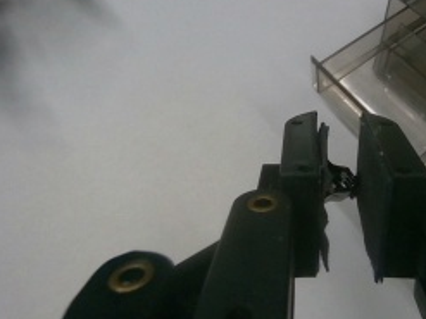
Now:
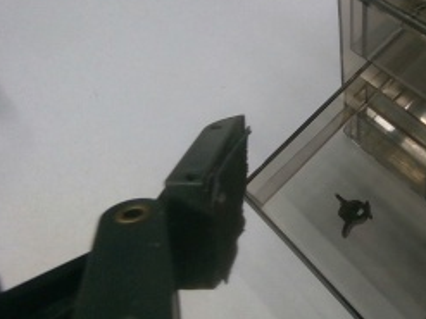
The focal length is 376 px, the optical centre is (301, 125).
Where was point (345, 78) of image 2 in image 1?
[388, 16]
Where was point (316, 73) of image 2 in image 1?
[356, 32]
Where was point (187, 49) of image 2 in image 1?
[260, 2]
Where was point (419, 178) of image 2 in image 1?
[424, 102]
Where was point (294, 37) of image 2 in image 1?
[341, 6]
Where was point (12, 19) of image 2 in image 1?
out of view
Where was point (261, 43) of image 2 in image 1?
[317, 7]
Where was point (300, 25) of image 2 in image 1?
out of view
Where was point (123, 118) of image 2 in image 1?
[208, 41]
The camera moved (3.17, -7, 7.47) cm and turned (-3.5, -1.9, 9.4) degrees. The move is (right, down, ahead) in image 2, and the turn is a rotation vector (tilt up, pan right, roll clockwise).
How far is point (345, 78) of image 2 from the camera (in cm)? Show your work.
Same point in image 1: (388, 16)
Lens distortion: small
Corrected for the turn = (388, 16) rotated by (3.5, 1.9, -9.4) degrees = (382, -25)
Shift in y = -25 − 78 = -103 px
Pixels from centre = -25 − 125 = -150 px
Depth = (focal length × move down − pixels from centre × move ahead) ÷ shift = (376 × (-7) − (-150) × 7.47) ÷ (-103) = (-2632 − (-1120.5)) ÷ (-103) = -1511.5 ÷ (-103) = 14.7 cm
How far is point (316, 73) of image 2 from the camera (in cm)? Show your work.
Same point in image 1: (356, 32)
Lens distortion: small
Corrected for the turn = (356, 32) rotated by (3.5, 1.9, -9.4) degrees = (352, -2)
Shift in y = -2 − 73 = -75 px
Pixels from centre = -2 − 125 = -127 px
Depth = (focal length × move down − pixels from centre × move ahead) ÷ shift = (376 × (-7) − (-127) × 7.47) ÷ (-75) = (-2632 − (-948.69)) ÷ (-75) = -1683.31 ÷ (-75) = 22.4 cm
